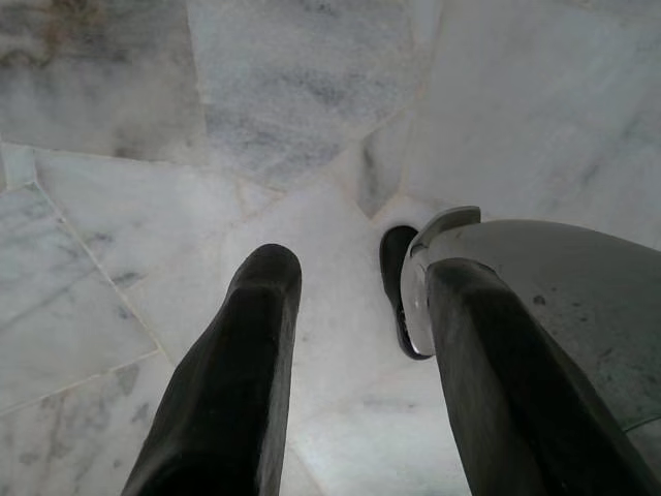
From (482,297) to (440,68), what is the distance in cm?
59.4

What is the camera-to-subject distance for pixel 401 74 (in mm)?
597

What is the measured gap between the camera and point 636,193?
0.604 metres

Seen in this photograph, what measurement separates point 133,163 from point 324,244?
30.6 centimetres

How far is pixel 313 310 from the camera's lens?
636 mm

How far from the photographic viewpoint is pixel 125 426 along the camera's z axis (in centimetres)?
66.2

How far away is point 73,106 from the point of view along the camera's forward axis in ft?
2.013

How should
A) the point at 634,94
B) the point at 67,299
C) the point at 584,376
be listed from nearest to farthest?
the point at 584,376, the point at 634,94, the point at 67,299

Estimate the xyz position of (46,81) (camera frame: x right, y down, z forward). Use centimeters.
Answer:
(-41.6, -24.5, 61.1)

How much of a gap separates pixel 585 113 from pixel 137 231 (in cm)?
67.3

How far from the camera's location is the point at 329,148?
0.611 m

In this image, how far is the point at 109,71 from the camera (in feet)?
1.990

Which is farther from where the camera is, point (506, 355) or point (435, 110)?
point (435, 110)

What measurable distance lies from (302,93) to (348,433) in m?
0.513

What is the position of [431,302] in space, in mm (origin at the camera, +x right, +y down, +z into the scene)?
(23, 12, 100)

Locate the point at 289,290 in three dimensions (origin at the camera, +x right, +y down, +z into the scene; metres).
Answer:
(-0.009, 0.008, 0.085)

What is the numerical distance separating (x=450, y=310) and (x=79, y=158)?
688 mm

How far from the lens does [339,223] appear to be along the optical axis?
623 millimetres

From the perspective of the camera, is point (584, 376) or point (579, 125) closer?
point (584, 376)

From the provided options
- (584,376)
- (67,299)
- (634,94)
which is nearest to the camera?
(584,376)

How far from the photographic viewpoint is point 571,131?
59.8 cm

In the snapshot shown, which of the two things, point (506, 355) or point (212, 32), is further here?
point (212, 32)

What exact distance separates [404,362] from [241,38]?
1.725ft
